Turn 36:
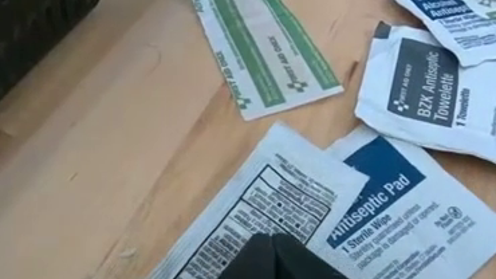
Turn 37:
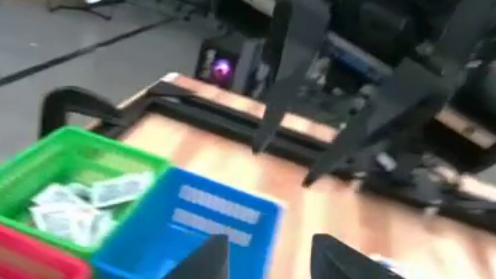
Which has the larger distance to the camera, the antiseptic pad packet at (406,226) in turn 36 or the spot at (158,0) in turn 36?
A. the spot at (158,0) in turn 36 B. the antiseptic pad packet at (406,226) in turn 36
A.

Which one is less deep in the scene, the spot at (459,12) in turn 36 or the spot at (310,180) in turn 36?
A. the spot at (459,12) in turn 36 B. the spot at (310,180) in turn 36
B.

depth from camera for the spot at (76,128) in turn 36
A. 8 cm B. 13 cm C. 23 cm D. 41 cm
B.

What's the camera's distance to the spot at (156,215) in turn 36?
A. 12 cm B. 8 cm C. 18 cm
A.

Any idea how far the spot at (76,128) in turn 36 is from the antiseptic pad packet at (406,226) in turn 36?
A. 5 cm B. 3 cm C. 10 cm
C.

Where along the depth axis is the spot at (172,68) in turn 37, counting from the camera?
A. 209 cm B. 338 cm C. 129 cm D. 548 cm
B.

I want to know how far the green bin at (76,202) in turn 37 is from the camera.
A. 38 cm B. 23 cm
A.

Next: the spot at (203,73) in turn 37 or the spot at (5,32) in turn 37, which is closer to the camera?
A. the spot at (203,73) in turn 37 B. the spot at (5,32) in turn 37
A.

